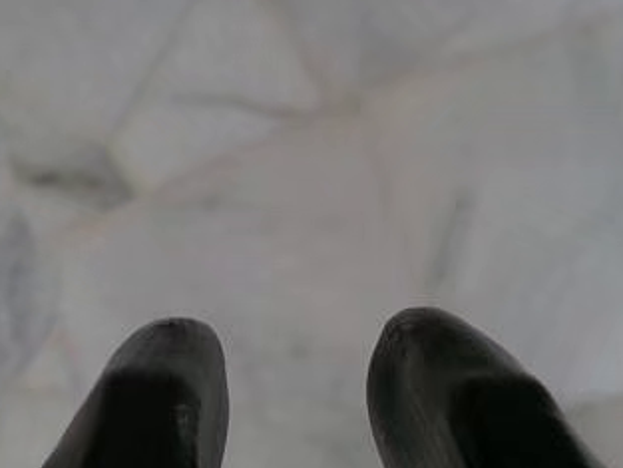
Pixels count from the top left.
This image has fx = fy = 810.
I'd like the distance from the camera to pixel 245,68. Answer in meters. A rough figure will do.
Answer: 0.77 meters
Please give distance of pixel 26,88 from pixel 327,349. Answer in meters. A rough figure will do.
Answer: 0.40 meters
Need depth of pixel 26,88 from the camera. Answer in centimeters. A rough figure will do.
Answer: 79 centimeters
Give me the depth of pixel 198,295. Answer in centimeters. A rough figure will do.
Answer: 72 centimeters
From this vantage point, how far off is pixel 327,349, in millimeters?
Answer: 710 millimeters
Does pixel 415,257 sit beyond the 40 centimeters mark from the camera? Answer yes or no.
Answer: yes
